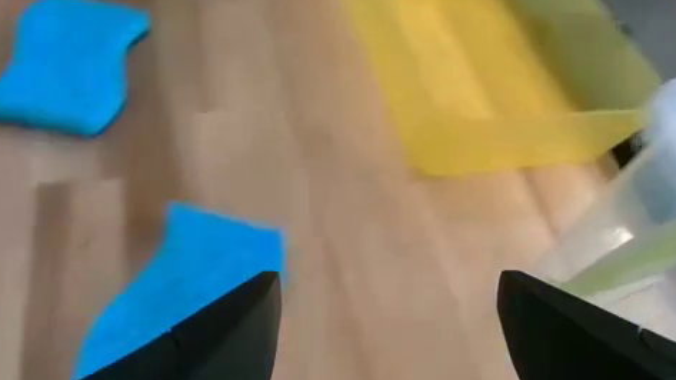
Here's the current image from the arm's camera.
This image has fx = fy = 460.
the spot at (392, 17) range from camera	30.6cm
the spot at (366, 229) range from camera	28.4cm
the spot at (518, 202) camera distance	32.1cm
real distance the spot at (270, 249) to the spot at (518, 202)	18.0cm
